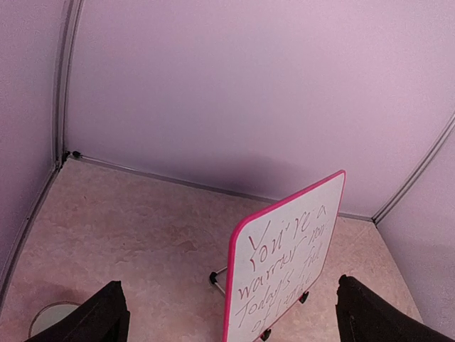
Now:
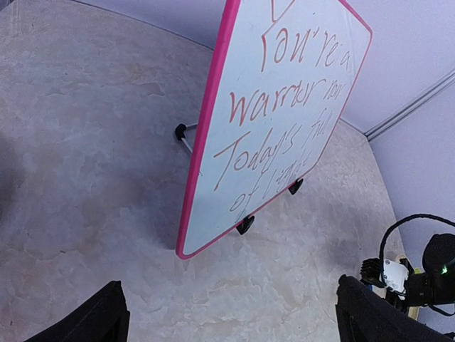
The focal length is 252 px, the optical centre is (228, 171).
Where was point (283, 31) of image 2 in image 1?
[263, 247]
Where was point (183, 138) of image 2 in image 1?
[215, 282]
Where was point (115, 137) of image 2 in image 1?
[170, 290]
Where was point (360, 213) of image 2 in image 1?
hidden
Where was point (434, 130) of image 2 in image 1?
[431, 198]
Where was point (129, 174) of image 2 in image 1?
[183, 314]
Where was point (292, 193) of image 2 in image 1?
[302, 302]
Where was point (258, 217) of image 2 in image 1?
[275, 328]
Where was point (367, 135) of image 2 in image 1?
[374, 219]
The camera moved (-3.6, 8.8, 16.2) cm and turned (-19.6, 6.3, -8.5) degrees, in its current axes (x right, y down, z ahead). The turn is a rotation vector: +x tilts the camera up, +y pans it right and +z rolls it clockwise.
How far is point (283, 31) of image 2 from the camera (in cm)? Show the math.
In image 1: (263, 247)
Lens distortion: too large to triangulate
Estimated depth ≈ 15.5 cm
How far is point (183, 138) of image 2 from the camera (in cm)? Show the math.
In image 1: (215, 282)
Lens distortion: too large to triangulate
Estimated depth ≈ 34.5 cm
